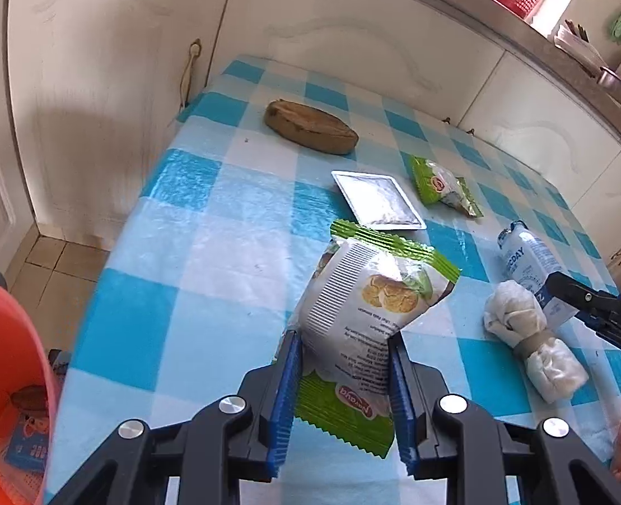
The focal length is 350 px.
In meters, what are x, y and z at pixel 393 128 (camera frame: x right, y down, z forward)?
(0.100, -0.153, 0.397)

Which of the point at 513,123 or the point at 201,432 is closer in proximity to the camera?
the point at 201,432

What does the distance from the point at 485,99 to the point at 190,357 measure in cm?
54.8

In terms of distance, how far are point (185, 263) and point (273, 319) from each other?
56 millimetres

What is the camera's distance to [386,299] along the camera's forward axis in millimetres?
113

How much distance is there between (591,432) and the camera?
0.579 feet

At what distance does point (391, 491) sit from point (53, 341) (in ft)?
2.59

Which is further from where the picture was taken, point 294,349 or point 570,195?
point 570,195

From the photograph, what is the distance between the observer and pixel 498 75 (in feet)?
1.41

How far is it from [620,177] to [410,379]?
866 mm

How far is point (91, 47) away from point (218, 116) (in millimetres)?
341

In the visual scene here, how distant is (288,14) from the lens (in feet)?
1.25

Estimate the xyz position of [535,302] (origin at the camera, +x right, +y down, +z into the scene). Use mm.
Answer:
(156, 35, 200)

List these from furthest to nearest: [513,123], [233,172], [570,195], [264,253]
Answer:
[570,195] > [513,123] > [233,172] > [264,253]

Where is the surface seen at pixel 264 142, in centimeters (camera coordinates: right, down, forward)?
(-4.0, -9.2, 27.8)

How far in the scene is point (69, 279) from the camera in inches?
27.63

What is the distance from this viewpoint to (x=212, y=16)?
376mm

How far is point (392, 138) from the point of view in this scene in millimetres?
376

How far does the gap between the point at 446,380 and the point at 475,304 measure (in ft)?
0.25

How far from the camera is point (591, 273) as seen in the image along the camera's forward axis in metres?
0.36

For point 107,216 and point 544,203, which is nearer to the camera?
point 544,203

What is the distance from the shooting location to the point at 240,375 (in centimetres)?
14.7

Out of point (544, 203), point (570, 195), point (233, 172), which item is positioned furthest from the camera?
point (570, 195)
